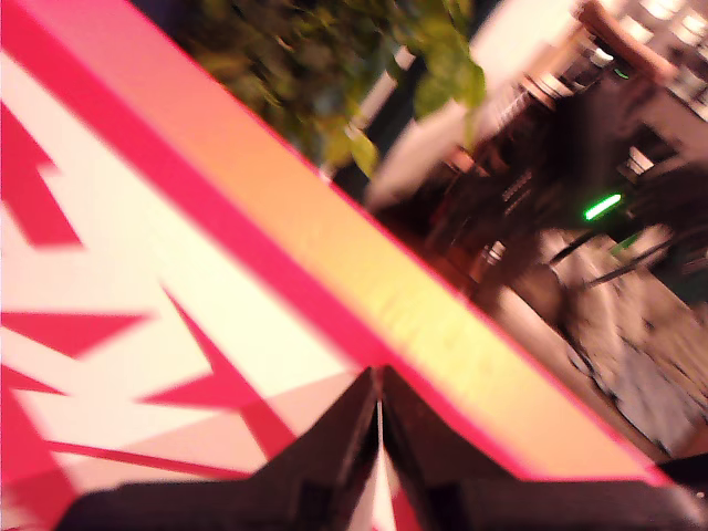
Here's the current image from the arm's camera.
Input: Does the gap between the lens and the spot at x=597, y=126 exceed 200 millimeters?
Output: yes
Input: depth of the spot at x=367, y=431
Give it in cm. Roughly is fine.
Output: 10 centimeters
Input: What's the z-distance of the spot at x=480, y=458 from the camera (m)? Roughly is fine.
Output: 0.08 meters
